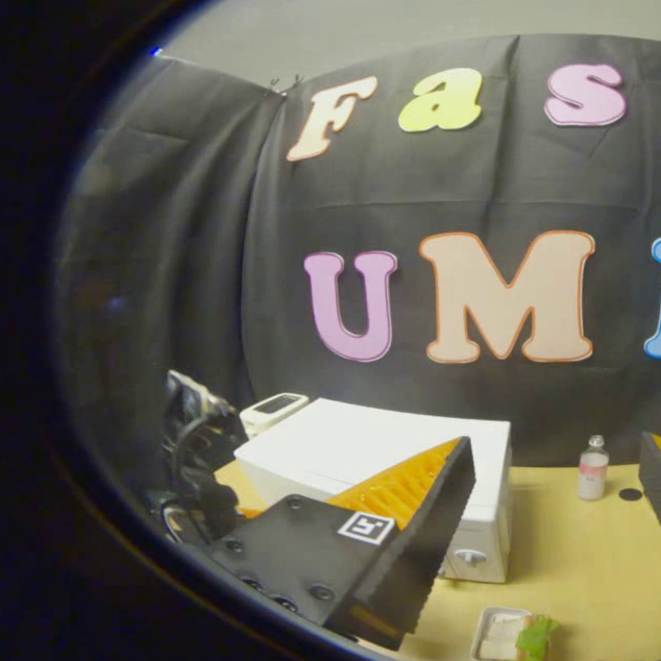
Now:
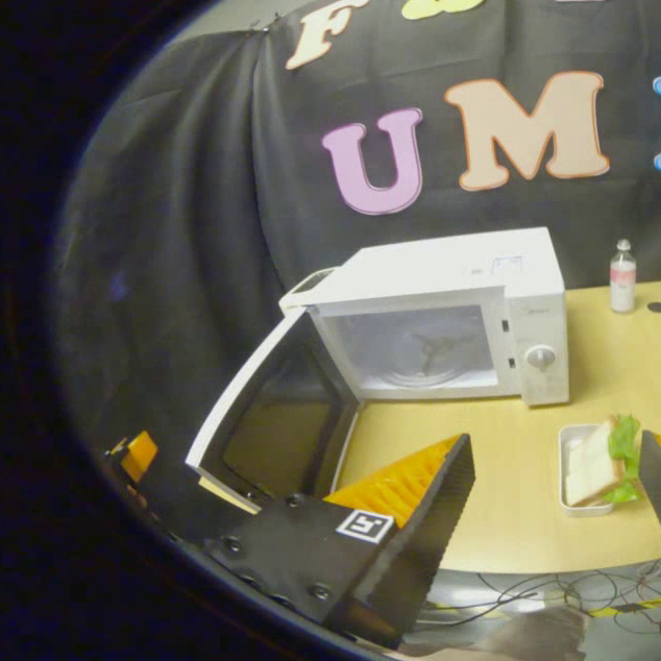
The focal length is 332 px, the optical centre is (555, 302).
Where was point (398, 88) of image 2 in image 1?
[380, 222]
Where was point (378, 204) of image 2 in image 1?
[349, 349]
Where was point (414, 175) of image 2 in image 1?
[384, 330]
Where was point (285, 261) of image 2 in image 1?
[257, 370]
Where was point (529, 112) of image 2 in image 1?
[507, 280]
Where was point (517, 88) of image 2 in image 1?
[499, 246]
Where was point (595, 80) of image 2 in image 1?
[586, 243]
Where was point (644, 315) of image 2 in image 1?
[613, 502]
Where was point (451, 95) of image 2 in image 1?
[427, 247]
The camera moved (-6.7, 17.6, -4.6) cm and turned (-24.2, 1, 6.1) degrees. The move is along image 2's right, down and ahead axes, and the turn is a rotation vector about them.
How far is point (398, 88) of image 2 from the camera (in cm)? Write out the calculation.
Same point in image 1: (380, 222)
Lens distortion: too large to triangulate
Depth ~ 57.5 cm
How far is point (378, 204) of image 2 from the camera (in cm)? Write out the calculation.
Same point in image 1: (349, 349)
Lens distortion: too large to triangulate
Depth ~ 74.9 cm
